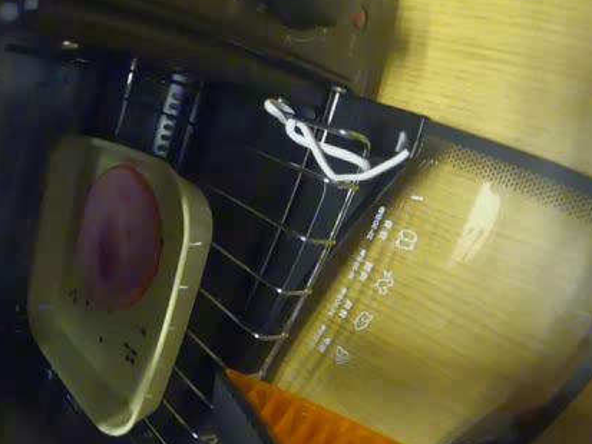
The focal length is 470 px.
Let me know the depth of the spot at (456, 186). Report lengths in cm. 19.4cm, roughly.
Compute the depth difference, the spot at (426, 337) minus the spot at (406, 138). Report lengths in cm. By about 3.2cm.
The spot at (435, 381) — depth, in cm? About 19.5cm.
